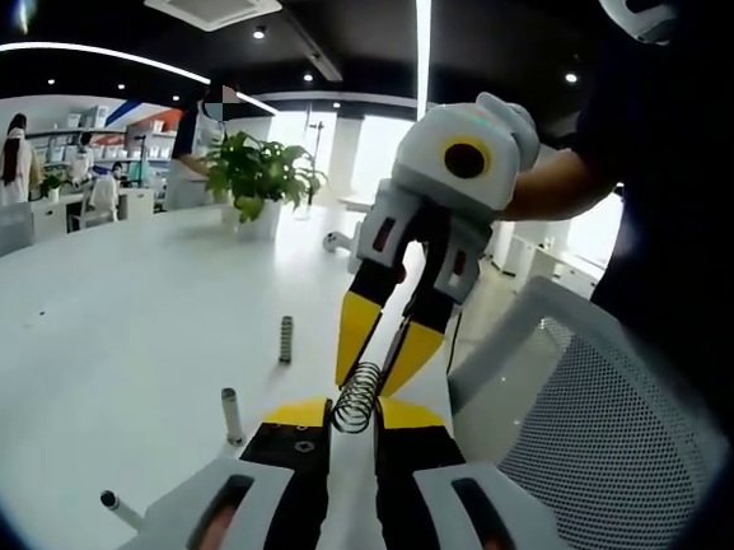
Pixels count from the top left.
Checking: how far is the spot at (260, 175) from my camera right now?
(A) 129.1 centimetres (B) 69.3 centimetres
(B) 69.3 centimetres
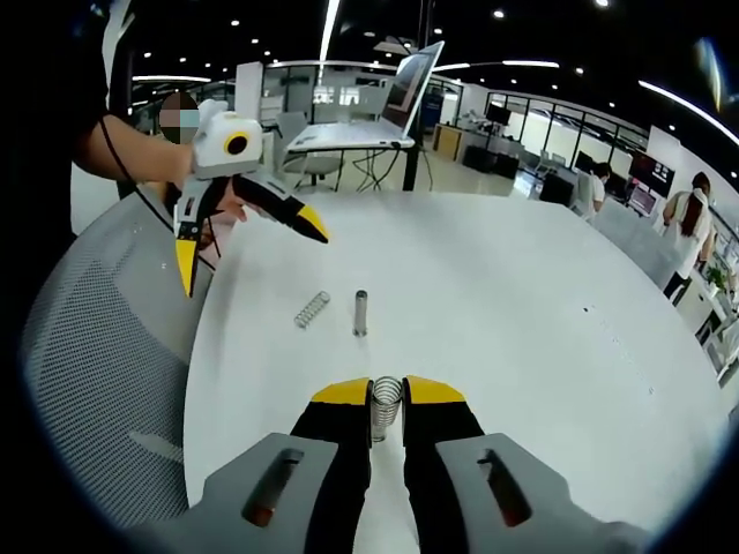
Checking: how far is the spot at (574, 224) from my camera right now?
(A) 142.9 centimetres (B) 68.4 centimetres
(B) 68.4 centimetres
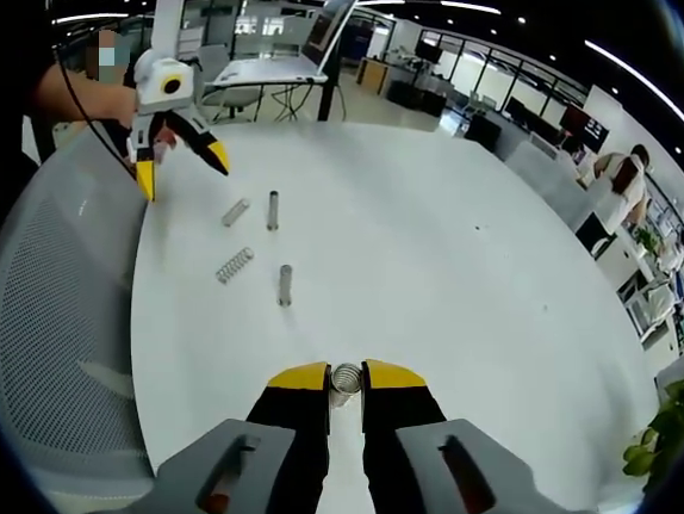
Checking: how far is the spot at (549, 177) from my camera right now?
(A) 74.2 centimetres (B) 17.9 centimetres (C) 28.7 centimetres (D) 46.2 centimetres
(A) 74.2 centimetres
